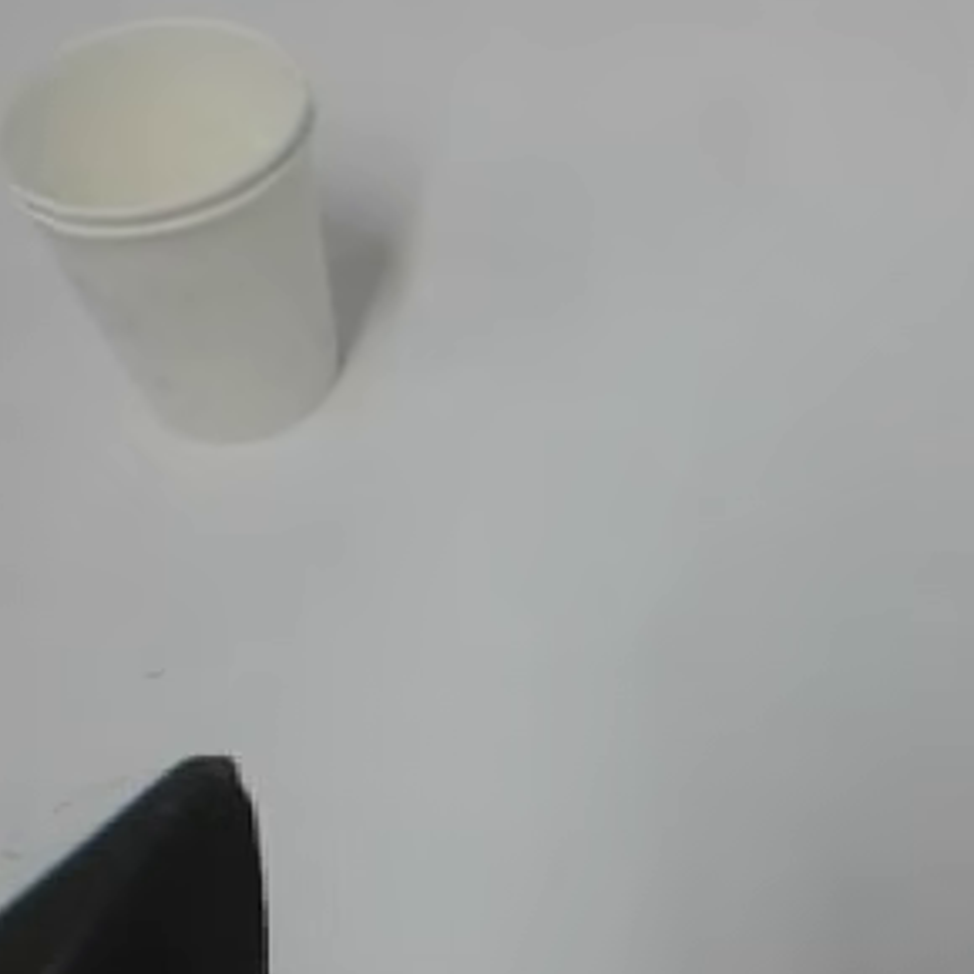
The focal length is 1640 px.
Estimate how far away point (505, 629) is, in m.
0.405
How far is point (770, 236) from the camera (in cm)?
49.3
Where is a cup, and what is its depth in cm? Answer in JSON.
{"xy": [156, 142], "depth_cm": 41.5}
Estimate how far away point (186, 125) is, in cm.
41.4
